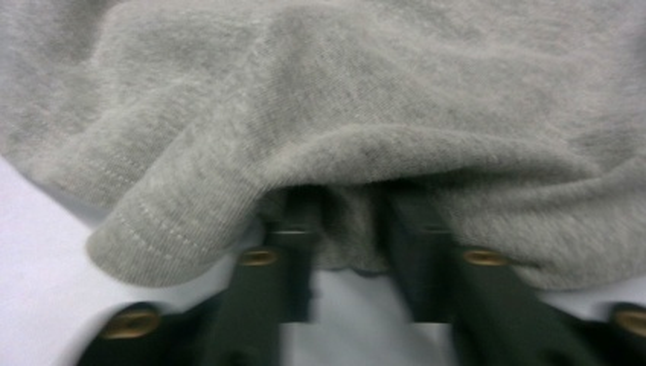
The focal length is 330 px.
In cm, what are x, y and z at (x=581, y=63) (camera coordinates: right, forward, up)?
(9.1, 11.5, 4.2)

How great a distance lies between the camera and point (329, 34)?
0.10 m

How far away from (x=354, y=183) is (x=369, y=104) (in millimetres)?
25

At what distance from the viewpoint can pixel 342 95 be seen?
3.85 inches

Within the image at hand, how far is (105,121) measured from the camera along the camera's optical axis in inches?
4.46

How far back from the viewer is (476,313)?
61 mm

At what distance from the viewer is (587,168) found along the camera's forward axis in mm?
92

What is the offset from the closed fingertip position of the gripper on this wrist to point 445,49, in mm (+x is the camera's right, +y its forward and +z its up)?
(35, 3, 55)

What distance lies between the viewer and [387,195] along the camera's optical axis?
0.09m

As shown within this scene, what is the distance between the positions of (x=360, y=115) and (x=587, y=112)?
0.07 m

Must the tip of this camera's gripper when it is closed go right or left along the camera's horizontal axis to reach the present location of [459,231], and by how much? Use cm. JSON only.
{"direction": "right", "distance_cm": 2.8}

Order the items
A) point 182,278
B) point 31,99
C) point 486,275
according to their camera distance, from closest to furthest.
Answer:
point 486,275
point 182,278
point 31,99

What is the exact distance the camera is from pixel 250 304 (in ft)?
0.20

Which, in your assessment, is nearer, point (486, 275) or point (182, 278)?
point (486, 275)

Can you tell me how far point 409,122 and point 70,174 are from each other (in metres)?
0.10

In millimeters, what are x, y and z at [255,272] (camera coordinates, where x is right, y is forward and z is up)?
(-14, 68, -18)

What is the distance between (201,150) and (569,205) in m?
0.10

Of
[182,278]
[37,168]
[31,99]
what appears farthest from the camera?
[31,99]

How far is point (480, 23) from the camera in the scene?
0.13 m

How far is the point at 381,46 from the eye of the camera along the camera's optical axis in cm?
11.0

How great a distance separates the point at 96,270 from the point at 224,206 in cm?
4.5

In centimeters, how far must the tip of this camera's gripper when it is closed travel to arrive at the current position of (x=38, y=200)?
10.9

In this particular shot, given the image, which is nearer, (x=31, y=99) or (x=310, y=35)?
(x=310, y=35)

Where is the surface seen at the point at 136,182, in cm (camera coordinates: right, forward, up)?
(-5.6, 10.0, 0.0)

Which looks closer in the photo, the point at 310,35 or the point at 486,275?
the point at 486,275

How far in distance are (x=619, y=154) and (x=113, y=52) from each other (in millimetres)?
179

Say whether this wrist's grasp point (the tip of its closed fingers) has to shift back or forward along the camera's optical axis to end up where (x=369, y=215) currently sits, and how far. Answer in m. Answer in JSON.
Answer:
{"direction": "back", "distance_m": 0.023}
